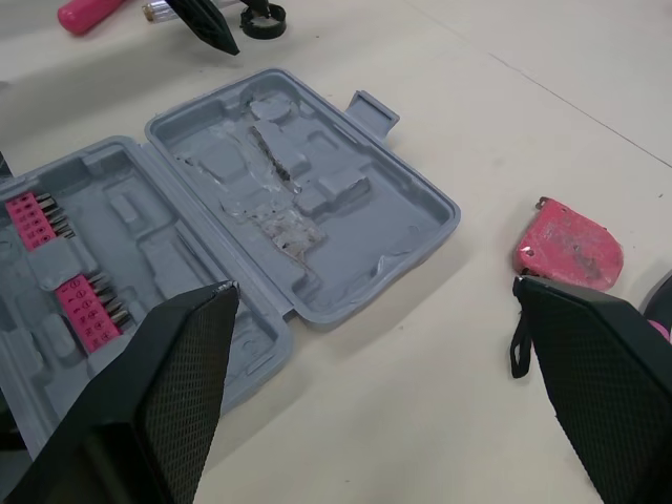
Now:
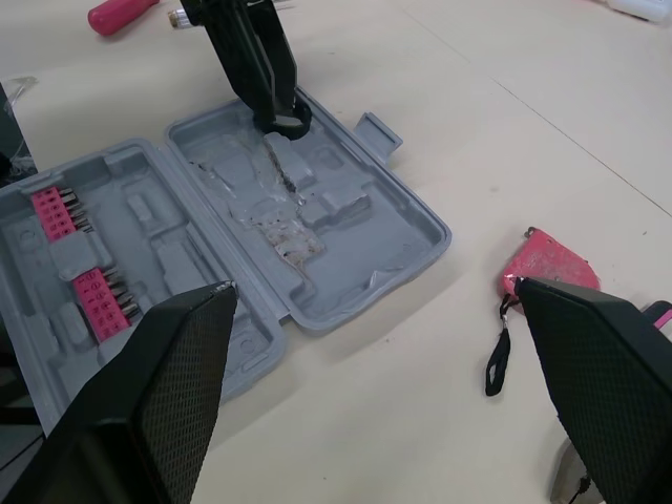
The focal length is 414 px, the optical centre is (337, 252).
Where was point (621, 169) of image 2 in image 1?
[630, 132]
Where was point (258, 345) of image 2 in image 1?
[262, 346]
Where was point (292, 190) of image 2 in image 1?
[286, 178]
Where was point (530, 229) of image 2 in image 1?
[542, 199]
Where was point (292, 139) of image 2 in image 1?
[281, 125]
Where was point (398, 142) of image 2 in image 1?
[395, 118]
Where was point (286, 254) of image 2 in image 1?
[285, 246]
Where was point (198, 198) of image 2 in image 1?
[187, 194]
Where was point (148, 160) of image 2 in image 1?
[130, 158]
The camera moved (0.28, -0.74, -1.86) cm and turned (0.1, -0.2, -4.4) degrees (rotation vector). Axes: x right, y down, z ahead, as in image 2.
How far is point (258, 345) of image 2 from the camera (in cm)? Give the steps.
Same point in image 1: (262, 346)
Lens distortion: small
With the camera's turn undone = (262, 346) rotated by (-0.1, 0.2, 4.4) degrees = (256, 341)
Disparity in y = 341 - 345 = -4 px, too small to triangulate
Depth: about 22.8 cm
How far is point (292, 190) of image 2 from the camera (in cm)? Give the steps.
Same point in image 1: (286, 178)
Lens distortion: small
With the camera's turn undone = (286, 178) rotated by (-0.1, 0.2, 4.4) degrees = (293, 175)
Disparity in y = 175 - 190 = -15 px
Pixels from centre = 175 - 252 = -77 px
Depth = (focal length * move down - pixels from centre * move ahead) / disparity = (414 * (-0.74) - (-77) * (-1.86)) / (-15) = (-306.36 - 143.22) / (-15) = -449.58 / (-15) = 30.0 cm
